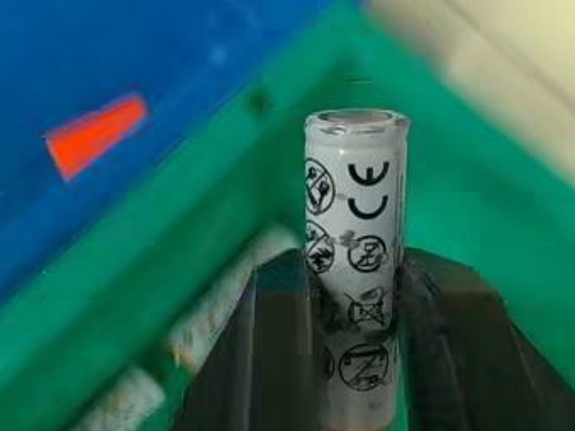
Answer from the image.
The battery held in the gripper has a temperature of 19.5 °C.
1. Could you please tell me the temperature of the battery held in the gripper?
19.5 °C
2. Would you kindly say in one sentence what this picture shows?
The picture shows a robot gripper or hand-held gripper holding a pale cylindrical battery above a green surface.
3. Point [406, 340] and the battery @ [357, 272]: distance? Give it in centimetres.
~1.1 cm
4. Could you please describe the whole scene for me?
A worn, pale cylindrical battery with black printed symbols is held upright between two dark gripper fingers. Behind it is a blurry green surface with other pale cylindrical objects lying on it. A blue area with a small orange-red patch fills the upper left, and something cream-coloured is in the upper right.
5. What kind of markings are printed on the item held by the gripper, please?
Black CE mark and warning symbols
